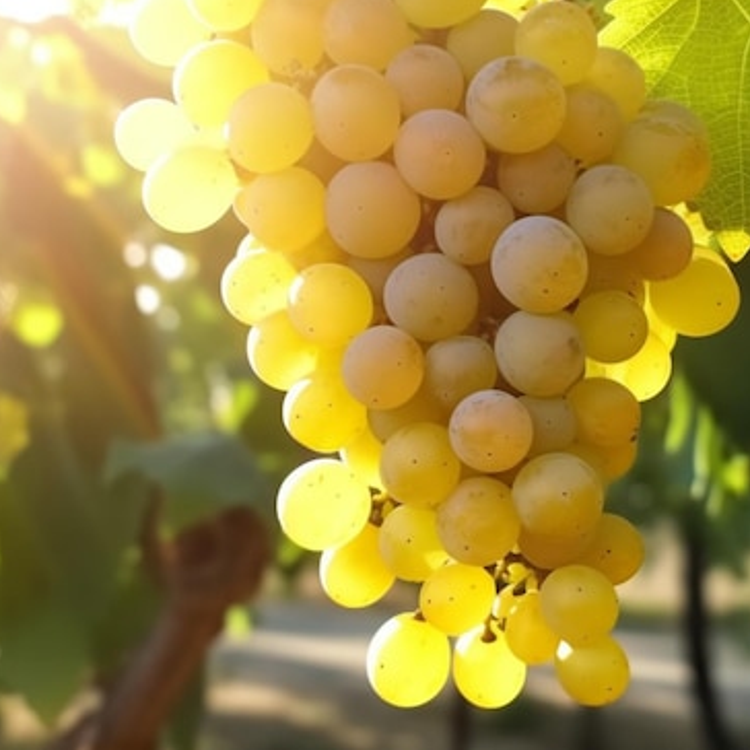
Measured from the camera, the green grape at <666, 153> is 41.7 centimeters away.
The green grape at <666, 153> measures 1.9 centimeters across.
